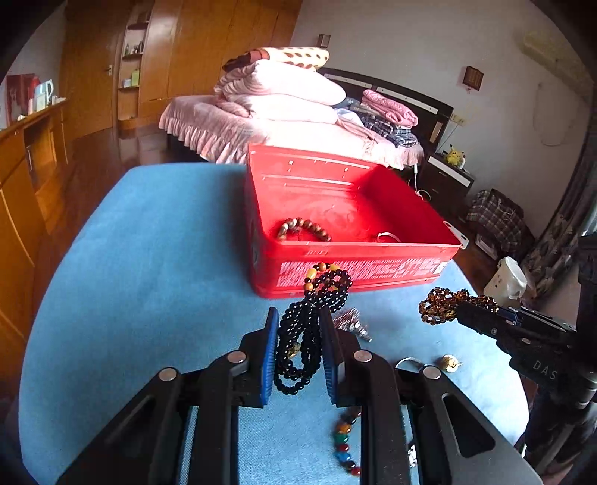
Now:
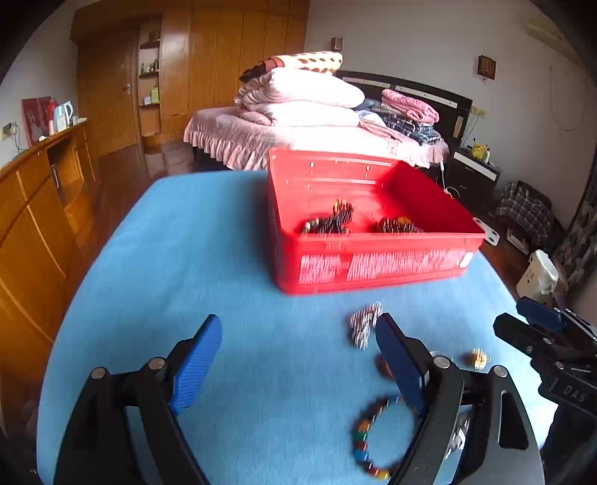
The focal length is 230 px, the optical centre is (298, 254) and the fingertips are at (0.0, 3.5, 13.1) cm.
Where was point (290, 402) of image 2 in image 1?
[271, 406]
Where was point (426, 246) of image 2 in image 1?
[404, 256]
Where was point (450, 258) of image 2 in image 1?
[425, 266]
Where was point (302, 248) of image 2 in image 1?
[282, 252]
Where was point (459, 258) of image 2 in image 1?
[433, 266]
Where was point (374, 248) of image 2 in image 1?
[354, 256]
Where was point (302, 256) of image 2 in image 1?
[283, 260]
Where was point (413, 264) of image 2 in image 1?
[390, 271]
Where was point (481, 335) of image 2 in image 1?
[452, 341]
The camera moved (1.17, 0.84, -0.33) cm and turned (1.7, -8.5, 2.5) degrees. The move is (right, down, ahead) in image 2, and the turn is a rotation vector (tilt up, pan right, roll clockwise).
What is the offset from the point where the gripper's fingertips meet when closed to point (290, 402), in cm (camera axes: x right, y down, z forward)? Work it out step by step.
In image 1: (271, 406)
Lens distortion: too large to triangulate
Estimated depth ≈ 13.9 cm
Right of the camera ≈ -0.6 cm
Down from the camera ≈ 10.5 cm
Offset = (right, down, depth) - fingertips = (-0.6, 10.5, 13.9) - (0.0, 3.5, 13.1) = (-0.6, 7.0, 0.8) cm
Between the fingers? no
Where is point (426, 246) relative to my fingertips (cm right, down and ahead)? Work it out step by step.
In image 1: (404, 256)
Lens distortion: too large to triangulate
Estimated depth ≈ 19.5 cm
Right of the camera ≈ 12.2 cm
Down from the camera ≈ -0.7 cm
Offset = (right, down, depth) - fingertips = (12.2, -0.7, 19.5) - (0.0, 3.5, 13.1) = (12.2, -4.2, 6.4) cm
Between the fingers? no
